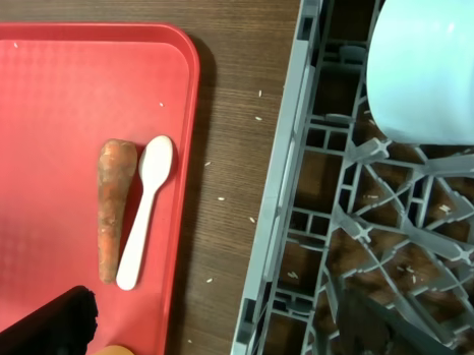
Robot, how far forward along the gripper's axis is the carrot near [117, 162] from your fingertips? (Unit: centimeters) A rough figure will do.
21 cm
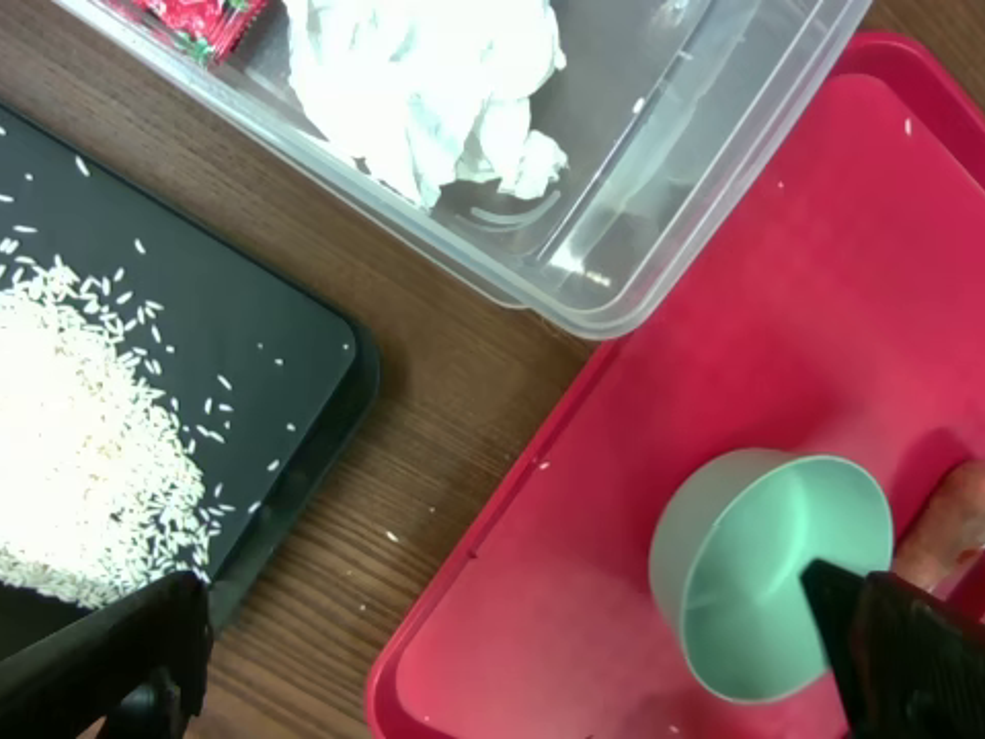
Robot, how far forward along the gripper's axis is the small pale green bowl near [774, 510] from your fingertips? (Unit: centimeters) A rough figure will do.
20 cm
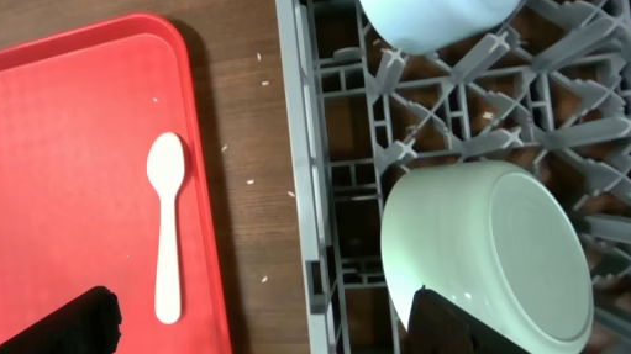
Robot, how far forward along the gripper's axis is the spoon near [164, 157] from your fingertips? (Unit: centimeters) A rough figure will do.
24 cm
